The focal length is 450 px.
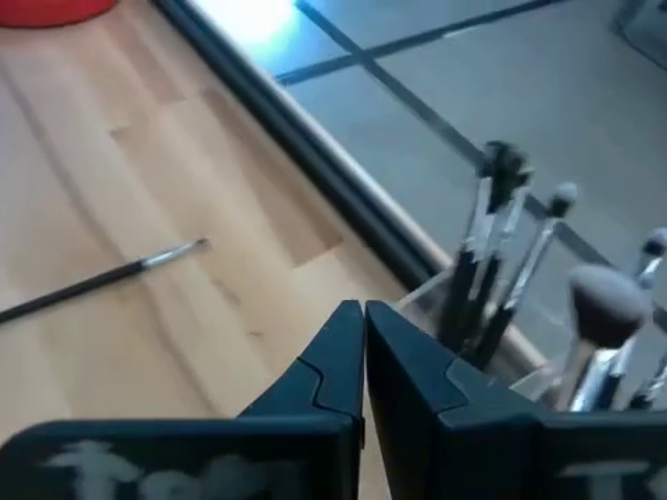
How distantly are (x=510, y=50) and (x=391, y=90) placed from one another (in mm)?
743

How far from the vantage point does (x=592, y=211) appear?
158.1 centimetres

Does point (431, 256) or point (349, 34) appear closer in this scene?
point (431, 256)

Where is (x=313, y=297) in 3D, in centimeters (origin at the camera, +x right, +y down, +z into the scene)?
(-1.2, 2.8, 26.6)

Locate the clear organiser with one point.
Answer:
(450,300)

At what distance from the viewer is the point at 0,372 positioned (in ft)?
0.71

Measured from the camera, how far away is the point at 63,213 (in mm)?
271

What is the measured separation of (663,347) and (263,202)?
57.39 inches

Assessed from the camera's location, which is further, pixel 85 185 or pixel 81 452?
pixel 85 185

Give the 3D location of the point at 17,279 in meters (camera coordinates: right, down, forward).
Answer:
(-0.173, 0.016, 0.243)

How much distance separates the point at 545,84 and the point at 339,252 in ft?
6.80

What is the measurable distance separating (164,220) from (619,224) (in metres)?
1.69

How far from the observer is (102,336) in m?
0.23

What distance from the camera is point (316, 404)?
61 millimetres

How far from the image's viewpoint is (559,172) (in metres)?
1.67

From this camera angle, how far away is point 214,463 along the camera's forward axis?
0.03m

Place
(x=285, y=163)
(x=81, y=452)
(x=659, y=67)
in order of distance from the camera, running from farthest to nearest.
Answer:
(x=659, y=67)
(x=285, y=163)
(x=81, y=452)

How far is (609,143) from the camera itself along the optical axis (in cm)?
181.8
